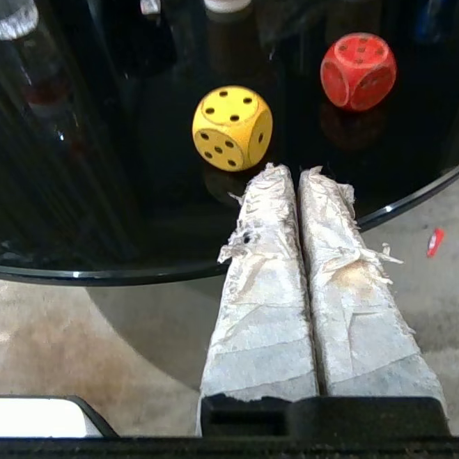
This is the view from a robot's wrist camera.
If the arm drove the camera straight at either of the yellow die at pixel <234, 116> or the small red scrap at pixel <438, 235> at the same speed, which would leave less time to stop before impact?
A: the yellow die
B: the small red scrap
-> A
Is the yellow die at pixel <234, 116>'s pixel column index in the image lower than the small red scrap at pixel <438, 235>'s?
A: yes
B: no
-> A
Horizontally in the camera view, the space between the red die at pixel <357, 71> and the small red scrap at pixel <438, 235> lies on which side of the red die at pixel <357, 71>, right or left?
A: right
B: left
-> A
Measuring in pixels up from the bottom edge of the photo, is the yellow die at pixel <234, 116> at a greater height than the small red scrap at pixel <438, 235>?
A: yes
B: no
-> A
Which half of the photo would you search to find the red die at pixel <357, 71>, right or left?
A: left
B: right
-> B
